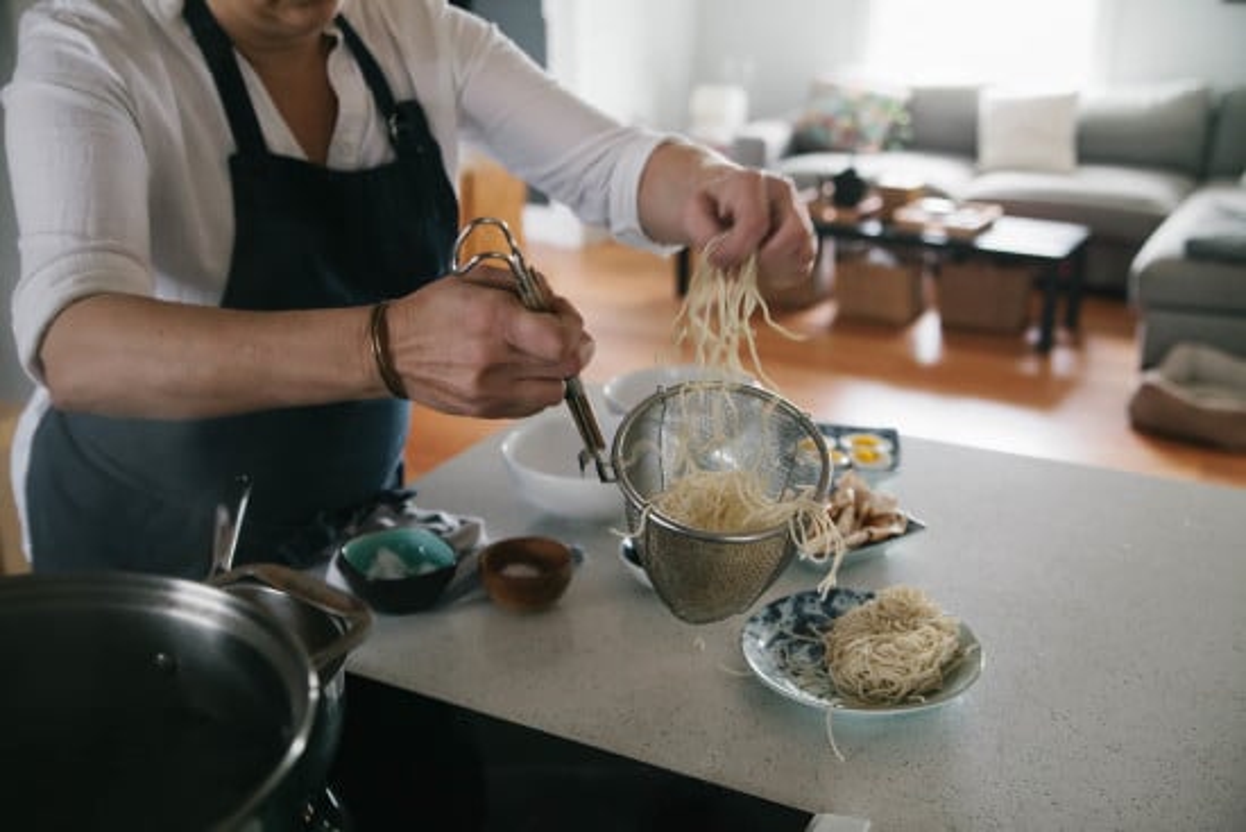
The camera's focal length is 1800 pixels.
Say how much deeper the white ceramic bowl at (653, 381) sits than the wire mesh strainer at (714, 447).
=> 0.28 m
How much distance separates the camera from the stainless steel pot at (316, 635)?
=> 1.24 m
Give me the range from the camera to the blue patterned plate.
=> 1.43 m
What distance is the surface at (728, 651) from the camera at?
=> 1.45 m
The wire mesh strainer at (714, 447) from the surface at (628, 706), distance?
=> 0.24 m
Estimate depth: the surface at (628, 706).
=> 1.39 m
